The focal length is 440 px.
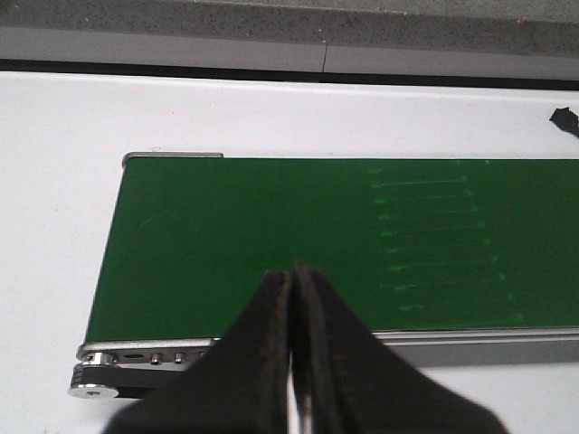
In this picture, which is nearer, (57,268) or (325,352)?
(325,352)

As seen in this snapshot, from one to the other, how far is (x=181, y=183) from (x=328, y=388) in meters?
0.290

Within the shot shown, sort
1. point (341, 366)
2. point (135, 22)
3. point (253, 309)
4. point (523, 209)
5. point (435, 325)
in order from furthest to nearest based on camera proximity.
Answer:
point (135, 22) → point (523, 209) → point (435, 325) → point (253, 309) → point (341, 366)

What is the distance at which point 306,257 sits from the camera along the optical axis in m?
0.310

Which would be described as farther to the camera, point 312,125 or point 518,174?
point 312,125

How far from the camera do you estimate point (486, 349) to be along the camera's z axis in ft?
1.027

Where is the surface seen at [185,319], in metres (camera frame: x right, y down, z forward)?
(-0.065, 0.076, 0.276)

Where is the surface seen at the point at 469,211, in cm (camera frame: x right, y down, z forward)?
(13.9, 1.1, 34.5)

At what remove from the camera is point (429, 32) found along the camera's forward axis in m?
0.483

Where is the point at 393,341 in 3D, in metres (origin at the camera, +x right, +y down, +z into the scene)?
(0.065, 0.091, 0.282)

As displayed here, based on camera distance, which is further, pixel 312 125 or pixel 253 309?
pixel 312 125

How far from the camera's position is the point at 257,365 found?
71mm

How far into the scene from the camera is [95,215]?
0.397 m

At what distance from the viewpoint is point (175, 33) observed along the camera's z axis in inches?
18.87

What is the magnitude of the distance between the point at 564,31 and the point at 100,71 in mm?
520

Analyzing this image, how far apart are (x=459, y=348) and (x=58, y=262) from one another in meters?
0.317

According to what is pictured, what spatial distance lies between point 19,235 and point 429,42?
450 millimetres

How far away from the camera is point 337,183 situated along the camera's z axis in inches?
13.89

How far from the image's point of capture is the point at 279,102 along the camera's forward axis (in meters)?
0.510

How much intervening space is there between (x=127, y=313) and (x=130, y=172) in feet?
0.381

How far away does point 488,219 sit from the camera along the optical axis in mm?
341

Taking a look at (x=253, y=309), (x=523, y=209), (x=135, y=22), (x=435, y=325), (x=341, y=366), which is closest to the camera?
(x=341, y=366)

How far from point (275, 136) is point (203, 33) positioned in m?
0.136
